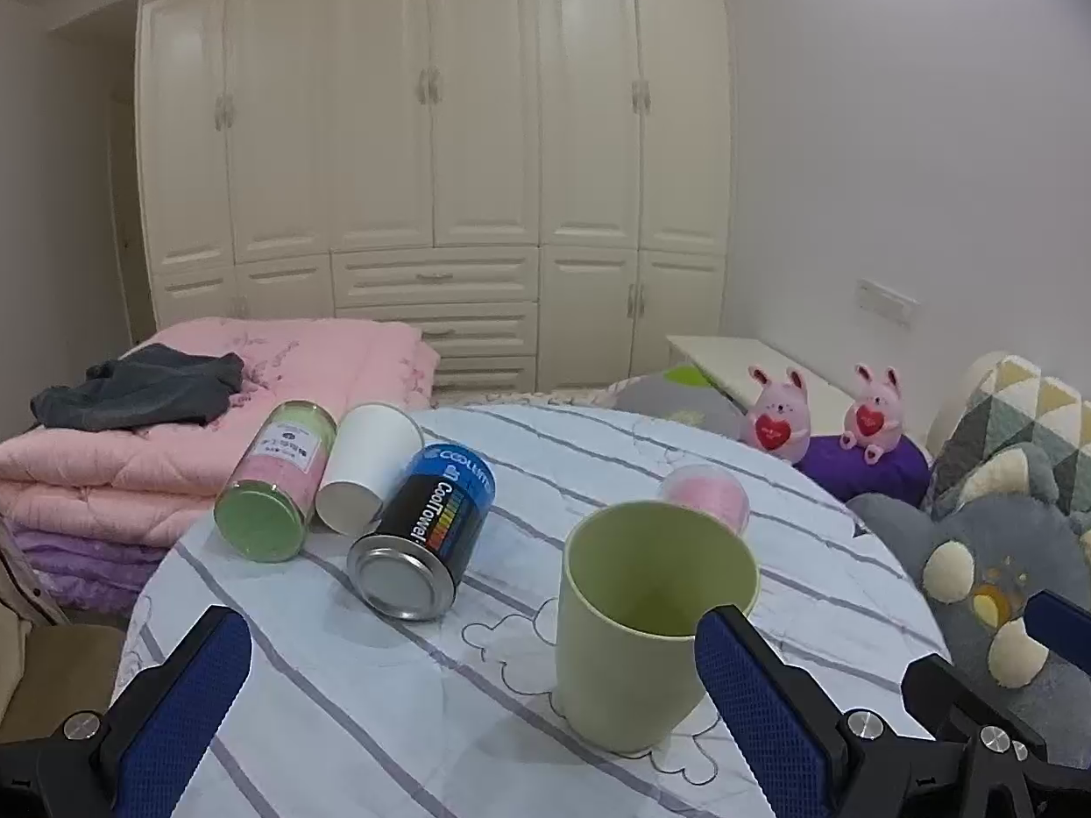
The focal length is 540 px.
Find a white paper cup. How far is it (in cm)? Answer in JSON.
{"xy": [376, 442], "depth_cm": 38.5}
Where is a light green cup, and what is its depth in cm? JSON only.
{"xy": [644, 568], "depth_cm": 23.3}
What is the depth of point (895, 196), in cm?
94.8
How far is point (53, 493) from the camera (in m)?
0.855
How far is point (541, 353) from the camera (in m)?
2.118
